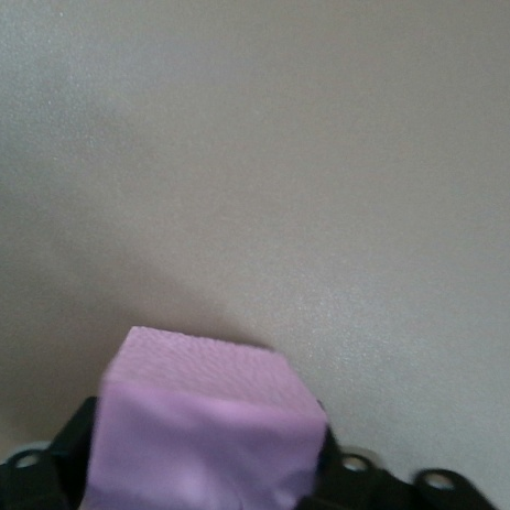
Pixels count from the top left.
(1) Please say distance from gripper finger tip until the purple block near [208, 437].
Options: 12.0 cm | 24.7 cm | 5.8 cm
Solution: 5.8 cm
